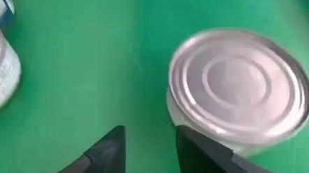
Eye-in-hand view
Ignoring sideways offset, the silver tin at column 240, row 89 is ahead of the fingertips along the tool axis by 2.8 cm.
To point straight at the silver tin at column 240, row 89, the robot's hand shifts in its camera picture up.
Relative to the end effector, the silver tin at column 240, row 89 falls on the right.
